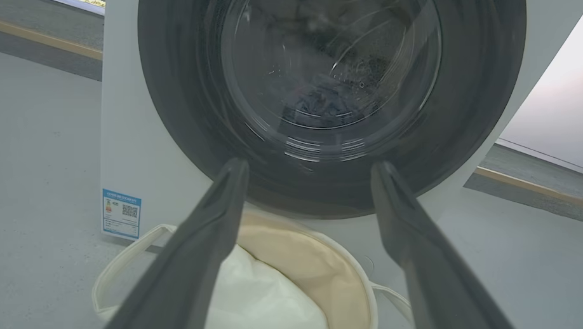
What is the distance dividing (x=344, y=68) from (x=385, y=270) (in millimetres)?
443

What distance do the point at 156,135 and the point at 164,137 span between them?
0.012m

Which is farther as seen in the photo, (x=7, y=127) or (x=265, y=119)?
(x=7, y=127)

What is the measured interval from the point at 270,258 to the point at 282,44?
382 mm

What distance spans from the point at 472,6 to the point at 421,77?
11.7cm

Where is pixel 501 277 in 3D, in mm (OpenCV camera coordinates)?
(636, 346, 916)

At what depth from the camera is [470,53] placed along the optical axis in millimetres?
379

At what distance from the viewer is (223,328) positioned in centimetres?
50.6

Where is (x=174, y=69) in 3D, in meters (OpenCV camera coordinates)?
(-0.154, -0.125, 0.411)

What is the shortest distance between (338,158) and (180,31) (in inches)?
11.71

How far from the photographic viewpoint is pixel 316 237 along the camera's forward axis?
56.5 cm

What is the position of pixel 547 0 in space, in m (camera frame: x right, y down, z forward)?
(0.340, -0.215, 0.356)

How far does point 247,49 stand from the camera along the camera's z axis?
44.7 centimetres

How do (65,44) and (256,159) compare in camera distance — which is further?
(65,44)

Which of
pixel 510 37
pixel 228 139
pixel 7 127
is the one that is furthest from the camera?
pixel 7 127

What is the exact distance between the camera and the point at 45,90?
1066 mm

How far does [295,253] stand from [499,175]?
48.99 inches

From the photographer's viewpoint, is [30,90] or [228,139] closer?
[228,139]

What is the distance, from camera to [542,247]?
1108 millimetres

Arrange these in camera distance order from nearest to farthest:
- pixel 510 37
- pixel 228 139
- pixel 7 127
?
pixel 510 37 < pixel 228 139 < pixel 7 127

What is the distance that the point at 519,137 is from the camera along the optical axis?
167.4cm

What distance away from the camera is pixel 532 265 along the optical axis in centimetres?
100.6

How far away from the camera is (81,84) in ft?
3.728
